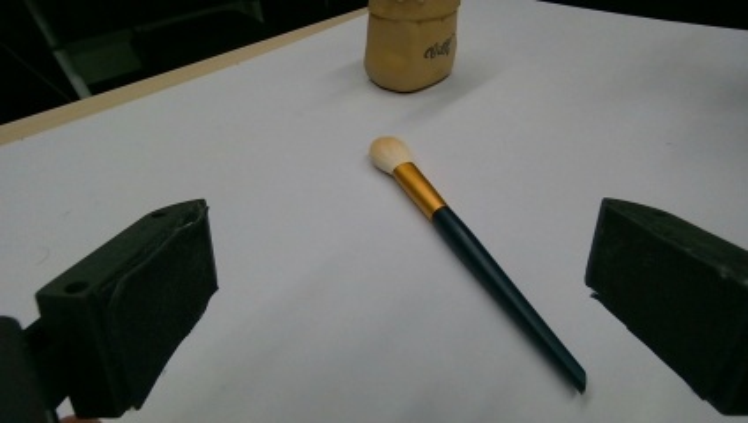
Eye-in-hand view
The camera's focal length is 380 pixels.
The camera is 15 centimeters above the tabletop.
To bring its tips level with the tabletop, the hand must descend 7 centimeters.
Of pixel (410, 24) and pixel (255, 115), pixel (410, 24) is higher.
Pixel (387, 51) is 4 centimeters above the tabletop.
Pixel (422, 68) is 2 centimeters above the tabletop.
